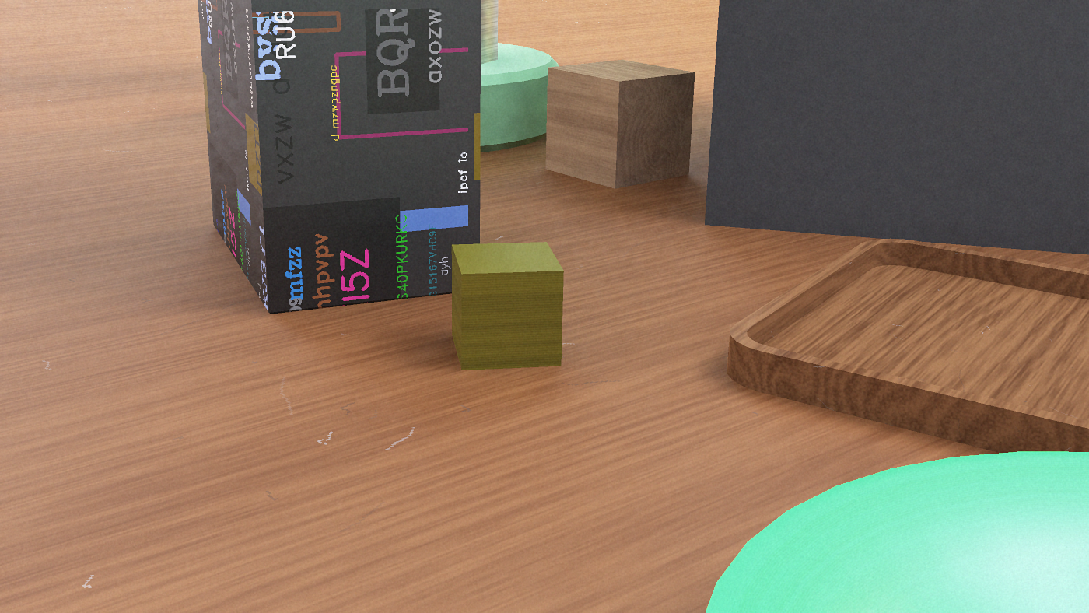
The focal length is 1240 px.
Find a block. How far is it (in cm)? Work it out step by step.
Position in the image: (506, 306)
Endpoints: (507, 243), (507, 368)
Size in the image = 368 − 243 = 125 px
True size ≈ 3.4 cm
Distance from the camera = focal length × true size / size in the image = 1240 × 3.4 / 125 = 33.7 cm
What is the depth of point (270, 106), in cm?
33.4
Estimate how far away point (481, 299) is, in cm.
31.1
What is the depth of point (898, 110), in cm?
42.6
